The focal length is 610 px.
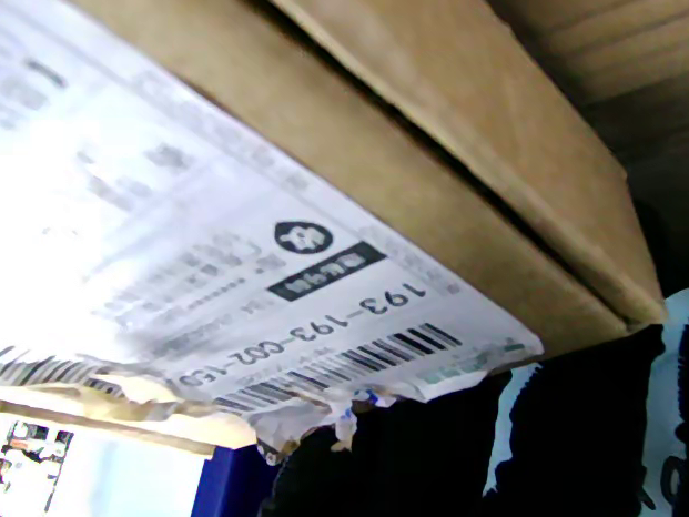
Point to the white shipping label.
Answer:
[179,237]

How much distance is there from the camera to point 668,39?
0.091 meters

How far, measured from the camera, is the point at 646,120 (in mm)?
107

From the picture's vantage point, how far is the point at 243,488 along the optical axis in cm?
21.2

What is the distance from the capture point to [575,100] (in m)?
0.107

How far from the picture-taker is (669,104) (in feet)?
0.337
